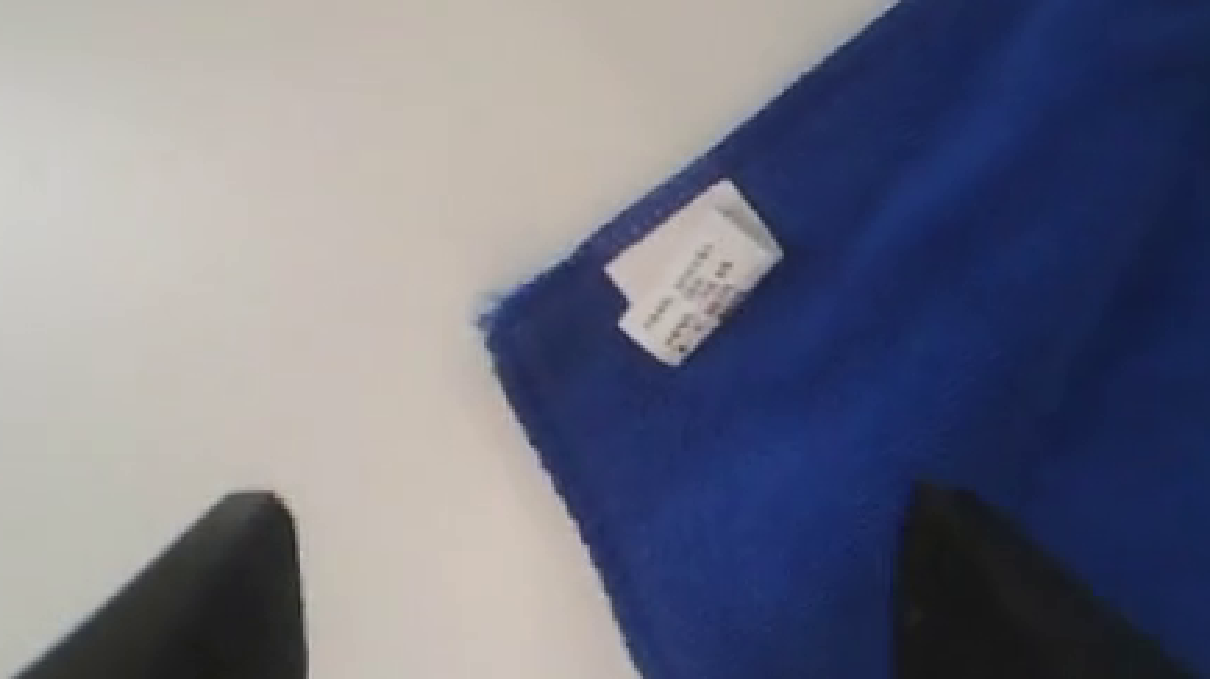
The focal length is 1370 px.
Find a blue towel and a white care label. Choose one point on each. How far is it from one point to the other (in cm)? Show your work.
Blue towel: at (1116, 212), depth: about 24.2 cm
White care label: at (682, 282), depth: about 26.6 cm
Offset in the image plane: about 7.5 cm
Depth offset = 26.6 - 24.2 = 2.4 cm
Distance = sqrt(offset in the image plane^2 + depth offset^2) = sqrt(7.5^2 + 2.4^2) = 7.9 cm
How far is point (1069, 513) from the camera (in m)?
0.244
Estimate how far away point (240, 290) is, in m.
0.306
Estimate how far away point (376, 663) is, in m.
0.291
